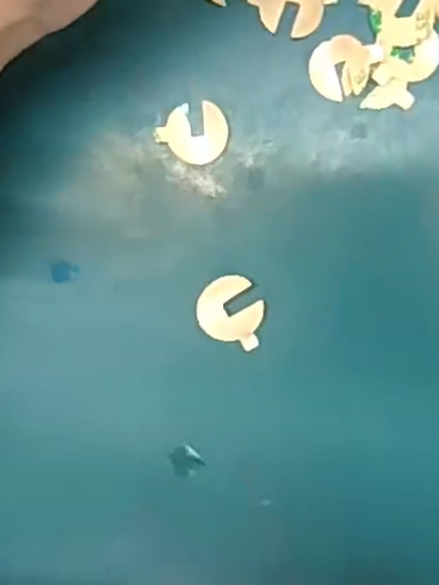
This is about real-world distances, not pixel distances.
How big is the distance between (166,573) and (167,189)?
101 mm

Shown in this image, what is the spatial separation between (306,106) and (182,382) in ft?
0.27

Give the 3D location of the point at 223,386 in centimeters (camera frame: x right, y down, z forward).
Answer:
(0.1, 2.4, 23.0)

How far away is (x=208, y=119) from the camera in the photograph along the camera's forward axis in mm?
224

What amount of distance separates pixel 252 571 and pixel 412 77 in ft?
0.45

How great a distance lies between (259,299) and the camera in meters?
0.23

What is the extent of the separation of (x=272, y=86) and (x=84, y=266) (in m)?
0.07

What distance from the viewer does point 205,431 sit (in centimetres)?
23.1

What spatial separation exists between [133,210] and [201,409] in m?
0.06

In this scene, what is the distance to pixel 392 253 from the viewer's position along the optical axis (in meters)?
0.23

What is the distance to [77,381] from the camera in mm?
237

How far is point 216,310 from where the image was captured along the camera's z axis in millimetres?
227

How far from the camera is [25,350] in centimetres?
23.8

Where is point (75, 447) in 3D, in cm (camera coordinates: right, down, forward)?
(-4.0, 4.2, 23.7)

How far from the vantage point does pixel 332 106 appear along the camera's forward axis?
0.22 m

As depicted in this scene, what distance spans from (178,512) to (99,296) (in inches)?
2.39

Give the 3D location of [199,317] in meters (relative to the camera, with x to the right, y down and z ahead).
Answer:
(-0.005, 0.006, 0.227)

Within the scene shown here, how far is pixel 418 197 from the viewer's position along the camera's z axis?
8.73 inches
